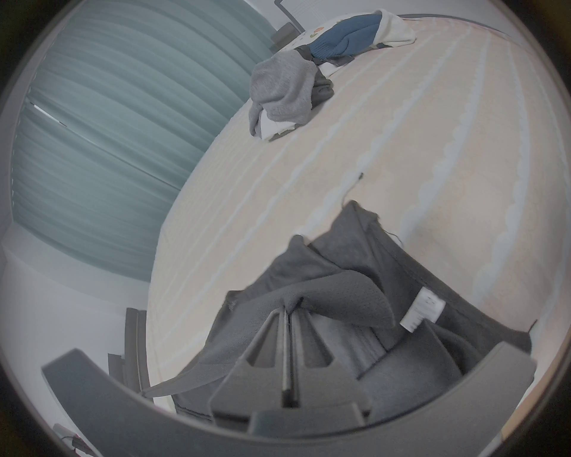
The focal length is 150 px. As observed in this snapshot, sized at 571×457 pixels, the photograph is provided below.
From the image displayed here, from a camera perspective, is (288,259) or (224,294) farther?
(224,294)

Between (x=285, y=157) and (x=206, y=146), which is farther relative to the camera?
(x=206, y=146)

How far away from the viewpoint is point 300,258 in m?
0.149

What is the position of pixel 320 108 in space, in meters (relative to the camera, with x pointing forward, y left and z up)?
(0.246, -0.067, 0.231)

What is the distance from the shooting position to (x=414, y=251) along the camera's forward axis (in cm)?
9.8

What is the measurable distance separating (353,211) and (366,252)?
0.131 feet

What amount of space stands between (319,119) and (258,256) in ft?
0.818

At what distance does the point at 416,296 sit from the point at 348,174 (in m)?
0.135

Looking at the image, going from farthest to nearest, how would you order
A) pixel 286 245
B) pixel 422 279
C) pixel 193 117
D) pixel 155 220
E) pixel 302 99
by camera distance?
pixel 155 220 > pixel 193 117 > pixel 302 99 > pixel 286 245 > pixel 422 279

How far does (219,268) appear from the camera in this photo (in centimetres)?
25.9

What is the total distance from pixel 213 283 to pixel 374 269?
256 mm

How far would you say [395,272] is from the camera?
100mm

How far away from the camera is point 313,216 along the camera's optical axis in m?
0.170

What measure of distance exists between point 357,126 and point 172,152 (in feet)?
4.735

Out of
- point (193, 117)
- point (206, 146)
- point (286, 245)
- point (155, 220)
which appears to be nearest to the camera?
point (286, 245)

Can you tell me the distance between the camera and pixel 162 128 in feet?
2.877

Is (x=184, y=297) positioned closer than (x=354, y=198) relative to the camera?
No

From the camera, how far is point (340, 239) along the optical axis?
0.437 feet

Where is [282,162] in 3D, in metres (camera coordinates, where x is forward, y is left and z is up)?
(0.248, 0.004, 0.111)

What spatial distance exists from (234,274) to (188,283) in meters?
0.209

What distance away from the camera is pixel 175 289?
1.303 ft

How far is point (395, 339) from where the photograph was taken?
0.082 meters

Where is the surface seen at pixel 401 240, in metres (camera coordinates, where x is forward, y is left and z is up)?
(0.107, -0.095, -0.010)
